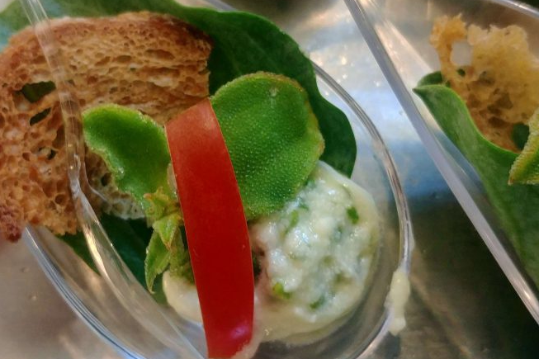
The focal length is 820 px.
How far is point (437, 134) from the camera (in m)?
0.092
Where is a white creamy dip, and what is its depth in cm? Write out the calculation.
Location: (305, 262)
Edges: (195, 321), (373, 201)
Apparent size = √((373 − 195)² + (321 − 201)²) = 215 px
Real size ≈ 2.3 cm
Distance from the camera = focal length × real size / apparent size = 820 × 2.3 / 215 = 8.8 cm
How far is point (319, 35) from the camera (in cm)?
11.2
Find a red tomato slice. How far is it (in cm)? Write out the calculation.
Location: (215, 228)
Edges: (194, 106), (235, 352)
Apparent size = √((235 − 194)² + (352 − 106)²) = 249 px
Real size ≈ 2.5 cm
Distance from the camera = focal length × real size / apparent size = 820 × 2.5 / 249 = 8.2 cm
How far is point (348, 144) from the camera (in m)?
0.096
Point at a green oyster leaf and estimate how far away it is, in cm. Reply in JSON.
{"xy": [533, 226], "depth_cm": 8.5}
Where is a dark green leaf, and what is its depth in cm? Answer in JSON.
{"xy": [220, 27], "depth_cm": 9.5}
